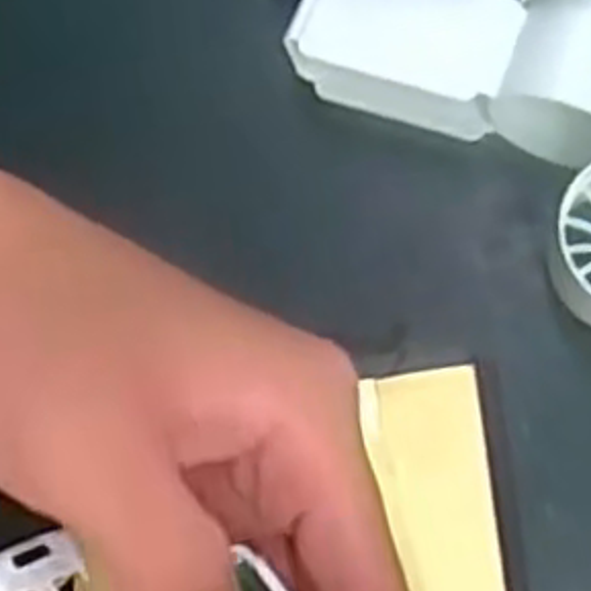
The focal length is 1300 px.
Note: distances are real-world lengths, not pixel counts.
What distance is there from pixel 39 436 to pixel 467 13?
5.76 inches

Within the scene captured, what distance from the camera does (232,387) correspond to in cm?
27.0

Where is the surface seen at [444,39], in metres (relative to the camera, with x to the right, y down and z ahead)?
(0.037, -0.064, 0.320)

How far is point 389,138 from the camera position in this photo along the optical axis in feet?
1.139

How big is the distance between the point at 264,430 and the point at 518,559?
0.084 m

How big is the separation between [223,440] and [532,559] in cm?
9.2

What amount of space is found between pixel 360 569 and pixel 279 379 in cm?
4.3

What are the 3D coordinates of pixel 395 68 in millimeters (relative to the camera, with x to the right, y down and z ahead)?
(25, -57, 323)

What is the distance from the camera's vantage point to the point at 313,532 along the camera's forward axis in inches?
10.93

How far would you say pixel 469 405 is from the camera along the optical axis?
32.5 cm

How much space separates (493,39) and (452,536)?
123 mm

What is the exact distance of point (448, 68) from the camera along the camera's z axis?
0.318m

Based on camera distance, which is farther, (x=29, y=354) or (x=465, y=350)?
(x=465, y=350)

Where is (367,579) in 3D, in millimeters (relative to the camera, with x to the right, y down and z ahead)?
(15, 58, 275)

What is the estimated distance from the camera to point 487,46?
0.316m

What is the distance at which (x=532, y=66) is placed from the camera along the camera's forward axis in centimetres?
31.0

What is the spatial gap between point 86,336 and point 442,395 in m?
0.097

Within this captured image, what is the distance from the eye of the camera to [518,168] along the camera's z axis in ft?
1.108

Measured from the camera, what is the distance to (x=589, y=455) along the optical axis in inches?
12.70
